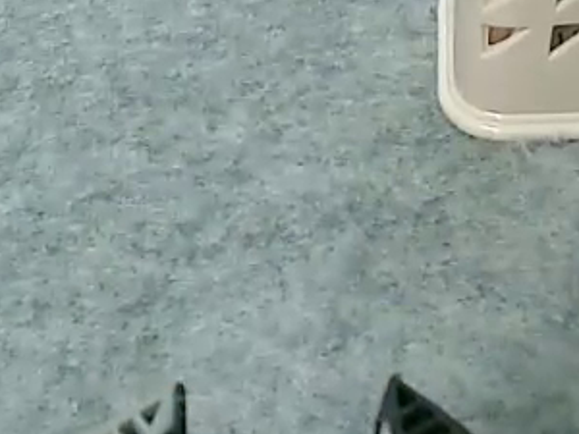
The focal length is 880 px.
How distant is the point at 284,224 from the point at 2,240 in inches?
2.90

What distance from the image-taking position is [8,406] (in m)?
0.196

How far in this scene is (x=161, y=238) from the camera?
216 mm

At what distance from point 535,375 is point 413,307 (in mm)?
29

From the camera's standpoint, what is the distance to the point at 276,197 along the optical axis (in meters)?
0.219

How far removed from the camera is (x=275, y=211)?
0.217 meters

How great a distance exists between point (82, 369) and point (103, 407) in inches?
0.40

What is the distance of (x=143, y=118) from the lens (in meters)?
0.239

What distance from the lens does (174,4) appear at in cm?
26.2

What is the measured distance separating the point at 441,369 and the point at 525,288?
2.8 cm

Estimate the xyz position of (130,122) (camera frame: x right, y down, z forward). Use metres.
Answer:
(-0.043, -0.026, 0.239)

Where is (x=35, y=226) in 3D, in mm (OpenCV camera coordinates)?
(-66, 2, 225)

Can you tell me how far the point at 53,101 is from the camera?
0.247m

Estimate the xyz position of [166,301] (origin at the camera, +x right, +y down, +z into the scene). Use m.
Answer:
(-0.029, 0.020, 0.206)

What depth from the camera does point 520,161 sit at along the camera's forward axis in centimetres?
21.9

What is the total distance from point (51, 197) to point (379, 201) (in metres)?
0.086

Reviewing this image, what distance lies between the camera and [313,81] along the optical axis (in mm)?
239

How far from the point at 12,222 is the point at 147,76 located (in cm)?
5.6
